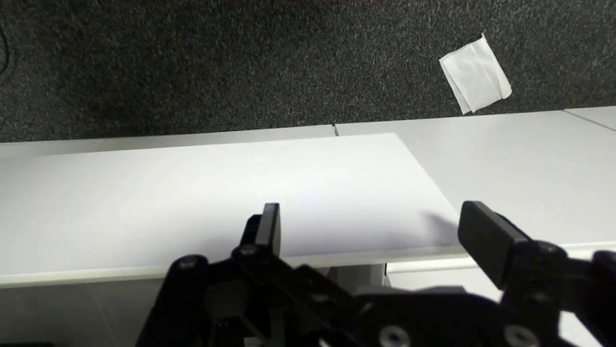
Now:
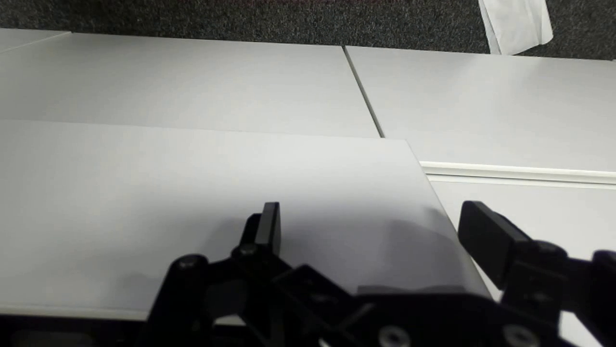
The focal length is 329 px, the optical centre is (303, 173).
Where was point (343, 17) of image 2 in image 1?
[330, 95]
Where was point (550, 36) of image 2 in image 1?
[509, 90]
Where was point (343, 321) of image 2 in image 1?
on the gripper
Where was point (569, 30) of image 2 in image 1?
[525, 83]
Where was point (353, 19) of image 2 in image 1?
[339, 96]
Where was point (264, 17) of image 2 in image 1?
[263, 103]
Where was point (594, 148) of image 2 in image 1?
[533, 221]
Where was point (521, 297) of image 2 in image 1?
on the gripper
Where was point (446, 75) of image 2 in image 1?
[421, 151]
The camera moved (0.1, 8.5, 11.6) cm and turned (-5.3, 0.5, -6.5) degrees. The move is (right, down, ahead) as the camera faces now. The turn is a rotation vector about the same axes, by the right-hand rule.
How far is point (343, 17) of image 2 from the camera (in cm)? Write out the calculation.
Match in image 1: (330, 95)
Lens distortion: small
With the camera's turn undone = (330, 95) rotated by (5.3, -0.5, 6.5) degrees = (338, 66)
Disparity in y = 66 - 17 = 49 px
Pixels from centre = 66 - 173 = -107 px
Depth = (focal length * move down - pixels from centre * move ahead) / disparity = (329 * 8.5 - (-107) * 11.6) / 49 = (2796.5 - (-1241.2)) / 49 = 4037.7 / 49 = 82.4 cm
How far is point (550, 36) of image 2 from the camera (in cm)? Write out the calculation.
Match in image 1: (509, 90)
Lens distortion: small
With the camera's turn undone = (509, 90) rotated by (5.3, -0.5, 6.5) degrees = (520, 82)
Disparity in y = 82 - 36 = 46 px
Pixels from centre = 82 - 173 = -91 px
Depth = (focal length * move down - pixels from centre * move ahead) / disparity = (329 * 8.5 - (-91) * 11.6) / 46 = (2796.5 - (-1055.6)) / 46 = 3852.1 / 46 = 83.7 cm
